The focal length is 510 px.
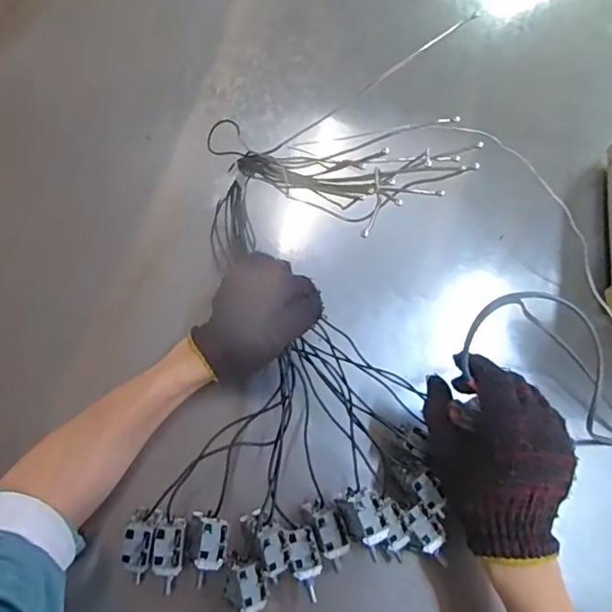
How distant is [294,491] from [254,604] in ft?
0.35

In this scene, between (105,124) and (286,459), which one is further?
(105,124)

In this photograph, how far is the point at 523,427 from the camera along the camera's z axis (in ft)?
1.38

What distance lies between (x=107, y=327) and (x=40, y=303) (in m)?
0.14

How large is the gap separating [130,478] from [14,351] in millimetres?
526

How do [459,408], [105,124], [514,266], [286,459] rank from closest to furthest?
[459,408], [286,459], [514,266], [105,124]

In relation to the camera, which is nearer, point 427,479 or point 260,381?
point 427,479

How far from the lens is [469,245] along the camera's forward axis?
672 mm

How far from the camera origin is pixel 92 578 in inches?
19.74

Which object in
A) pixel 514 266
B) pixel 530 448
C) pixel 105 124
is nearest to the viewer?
pixel 530 448

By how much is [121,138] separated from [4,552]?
2.519 feet

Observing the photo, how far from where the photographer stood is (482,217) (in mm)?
684

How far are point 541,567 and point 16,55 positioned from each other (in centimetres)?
91.7

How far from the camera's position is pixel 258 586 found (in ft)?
1.41

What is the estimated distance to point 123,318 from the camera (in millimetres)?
1030

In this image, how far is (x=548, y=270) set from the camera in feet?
2.12

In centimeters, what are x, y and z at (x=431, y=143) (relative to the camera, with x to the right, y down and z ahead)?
(16.3, -21.5, 67.8)

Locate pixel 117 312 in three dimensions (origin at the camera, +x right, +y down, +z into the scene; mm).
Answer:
(-388, 12, 1024)

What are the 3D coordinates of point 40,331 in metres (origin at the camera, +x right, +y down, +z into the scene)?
(-0.505, 0.047, 0.936)

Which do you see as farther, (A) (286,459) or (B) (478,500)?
(A) (286,459)

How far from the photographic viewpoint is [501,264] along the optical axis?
65.6 centimetres

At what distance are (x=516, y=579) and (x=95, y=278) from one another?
2.779 feet

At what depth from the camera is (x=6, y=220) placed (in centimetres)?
82.1
